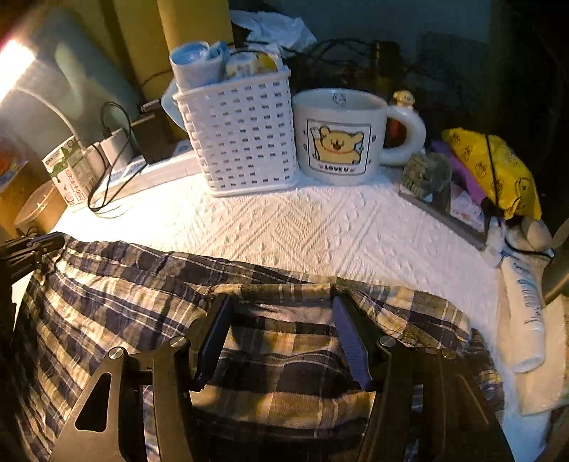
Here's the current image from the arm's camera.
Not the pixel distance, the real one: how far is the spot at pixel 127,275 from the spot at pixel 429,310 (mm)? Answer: approx. 208 mm
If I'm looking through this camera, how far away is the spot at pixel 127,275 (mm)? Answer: approx. 130 mm
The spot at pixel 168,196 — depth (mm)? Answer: approx. 229 mm
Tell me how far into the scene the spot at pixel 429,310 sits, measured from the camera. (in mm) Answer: approx. 110 mm
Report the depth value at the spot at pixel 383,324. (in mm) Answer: approx. 111 mm
